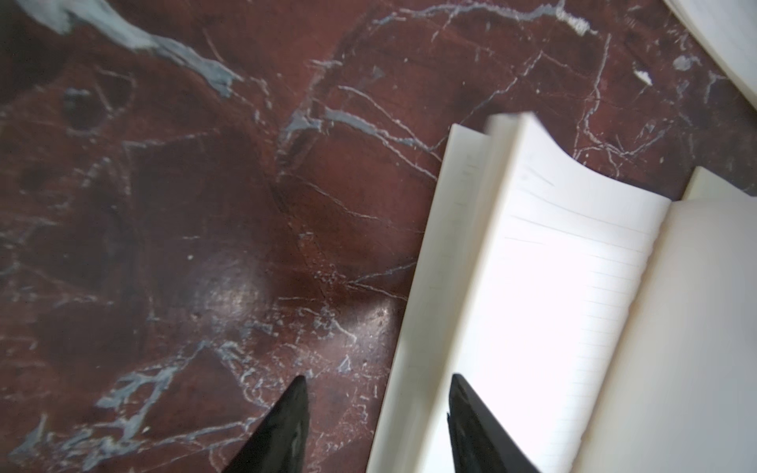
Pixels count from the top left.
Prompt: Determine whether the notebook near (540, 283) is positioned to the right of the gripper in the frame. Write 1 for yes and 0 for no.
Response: 1

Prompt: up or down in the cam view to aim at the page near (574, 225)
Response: up

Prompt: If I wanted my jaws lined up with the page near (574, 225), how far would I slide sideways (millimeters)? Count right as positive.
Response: 106

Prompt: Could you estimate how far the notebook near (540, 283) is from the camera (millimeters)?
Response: 141

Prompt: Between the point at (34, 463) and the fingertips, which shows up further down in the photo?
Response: the point at (34, 463)

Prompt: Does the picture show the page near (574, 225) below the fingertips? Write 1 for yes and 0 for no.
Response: 0

